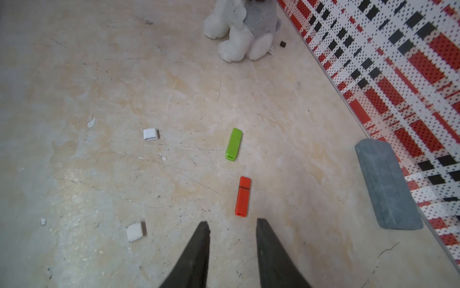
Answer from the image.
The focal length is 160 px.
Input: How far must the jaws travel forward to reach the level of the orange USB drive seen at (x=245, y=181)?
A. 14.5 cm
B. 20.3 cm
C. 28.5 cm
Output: A. 14.5 cm
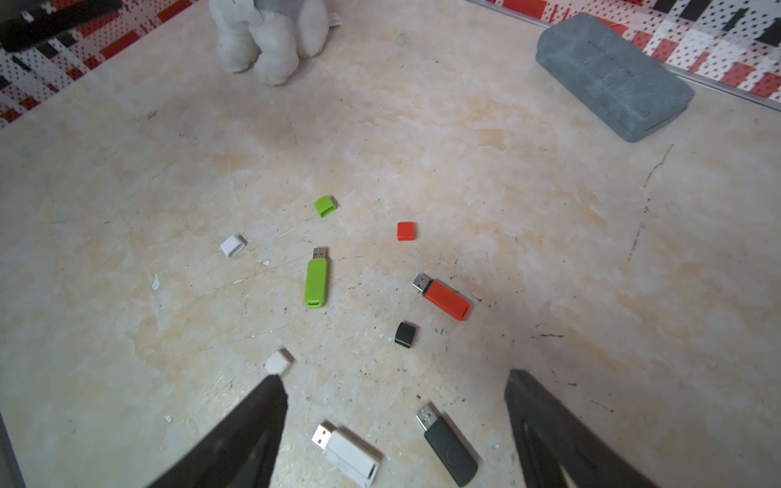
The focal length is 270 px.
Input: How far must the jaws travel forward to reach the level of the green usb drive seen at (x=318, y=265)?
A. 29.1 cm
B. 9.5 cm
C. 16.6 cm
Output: C. 16.6 cm
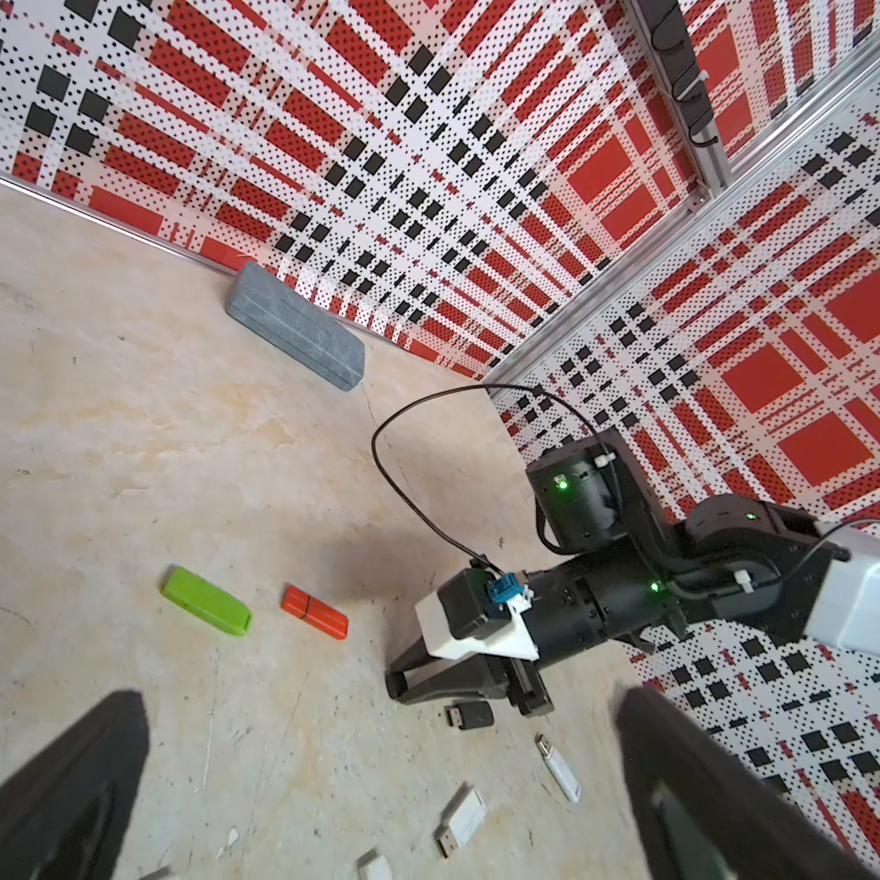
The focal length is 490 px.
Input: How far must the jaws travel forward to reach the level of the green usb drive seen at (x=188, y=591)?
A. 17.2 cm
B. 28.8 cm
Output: A. 17.2 cm
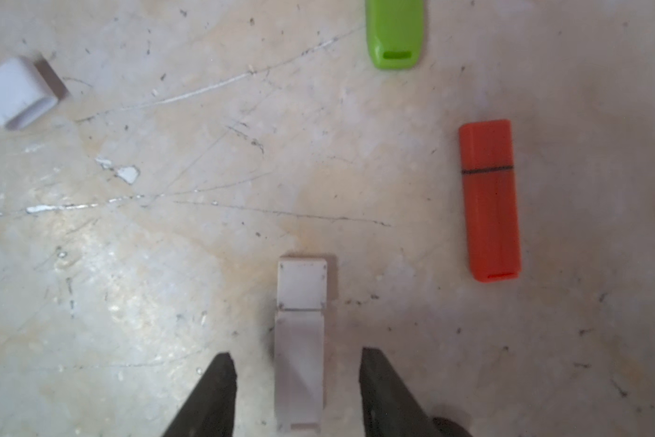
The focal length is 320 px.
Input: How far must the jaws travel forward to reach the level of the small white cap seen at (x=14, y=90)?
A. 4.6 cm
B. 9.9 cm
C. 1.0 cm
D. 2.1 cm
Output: A. 4.6 cm
